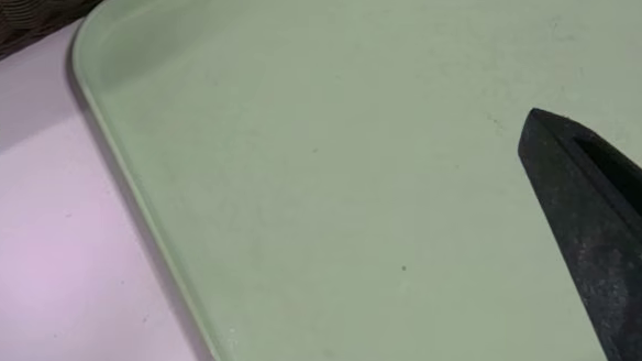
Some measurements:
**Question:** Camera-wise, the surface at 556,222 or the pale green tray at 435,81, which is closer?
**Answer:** the surface at 556,222

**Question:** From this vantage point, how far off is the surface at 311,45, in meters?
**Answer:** approx. 0.347 m

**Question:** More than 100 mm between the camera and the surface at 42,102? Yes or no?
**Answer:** yes

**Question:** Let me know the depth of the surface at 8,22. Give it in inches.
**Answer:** approx. 12.0 in

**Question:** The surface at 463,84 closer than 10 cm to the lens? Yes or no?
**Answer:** no

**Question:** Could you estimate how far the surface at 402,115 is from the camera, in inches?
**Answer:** approx. 13.2 in

